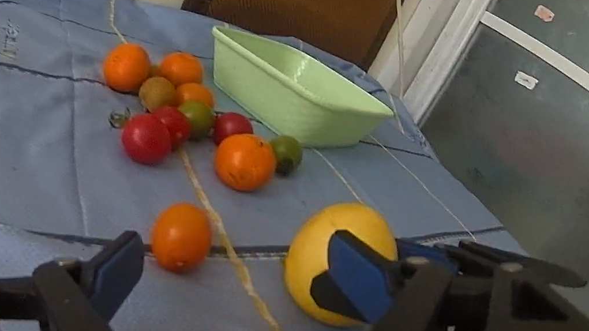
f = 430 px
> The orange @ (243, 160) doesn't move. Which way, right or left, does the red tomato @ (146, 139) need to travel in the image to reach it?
Right.
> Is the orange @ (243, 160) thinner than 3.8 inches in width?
Yes.
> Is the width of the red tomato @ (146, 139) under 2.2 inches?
Yes.
